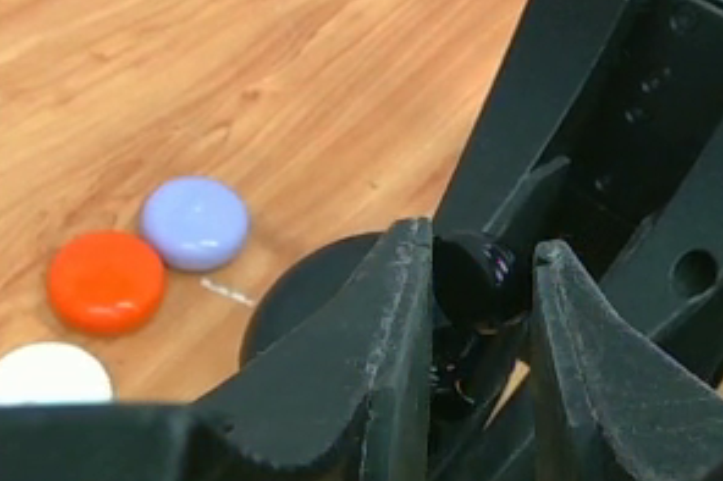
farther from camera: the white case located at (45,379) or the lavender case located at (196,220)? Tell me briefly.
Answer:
The farther one is the lavender case.
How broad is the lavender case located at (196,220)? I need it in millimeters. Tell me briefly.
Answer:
Approximately 48 mm.
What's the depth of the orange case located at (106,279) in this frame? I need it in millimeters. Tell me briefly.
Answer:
The camera is 407 mm from the orange case located at (106,279).
